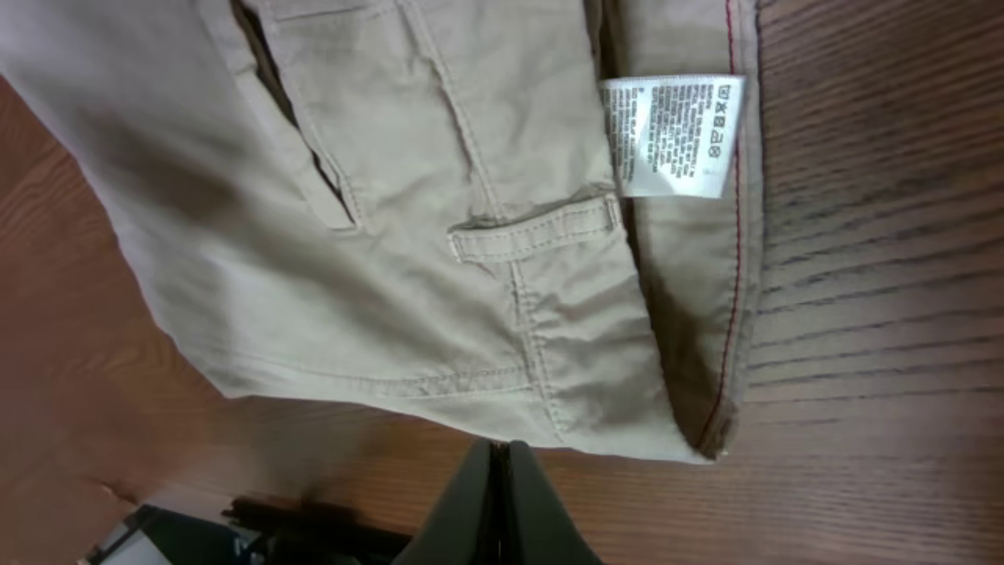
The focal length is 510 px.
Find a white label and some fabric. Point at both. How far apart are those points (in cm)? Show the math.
White label: pixel (670, 112), depth ~ 14.0 cm
Fabric: pixel (339, 149), depth ~ 17.0 cm
Gap across the image ~ 10.1 cm
Depth gap = 17.0 - 14.0 = 3.0 cm
Total distance = sqrt(gap across the image**2 + depth gap**2) = sqrt(10.1**2 + 3.0**2) = 10.5 cm
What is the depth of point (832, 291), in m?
0.161
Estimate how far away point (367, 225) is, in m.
0.187
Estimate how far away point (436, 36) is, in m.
0.136
